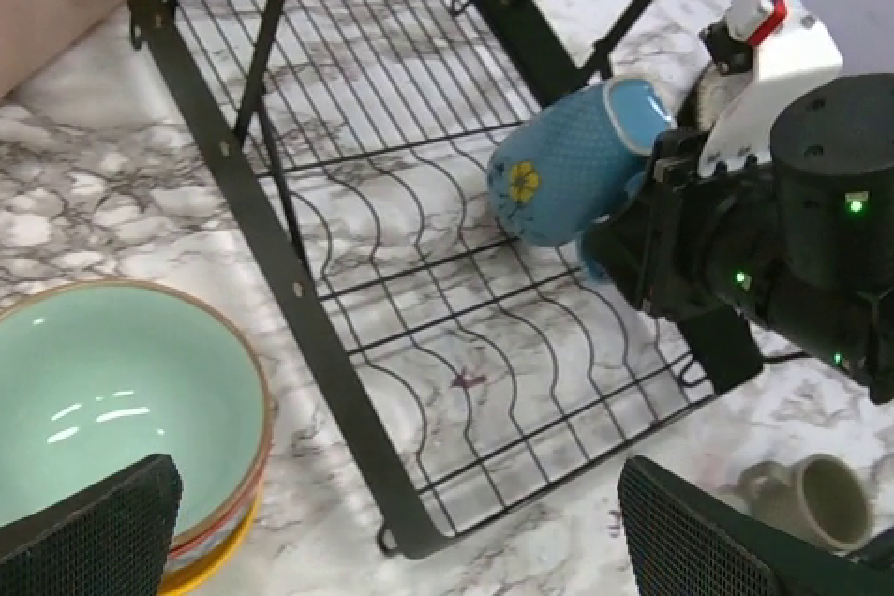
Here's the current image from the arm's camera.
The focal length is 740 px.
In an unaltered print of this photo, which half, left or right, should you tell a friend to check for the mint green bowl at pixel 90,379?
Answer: left
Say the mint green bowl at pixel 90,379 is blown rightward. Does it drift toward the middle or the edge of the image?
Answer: the middle
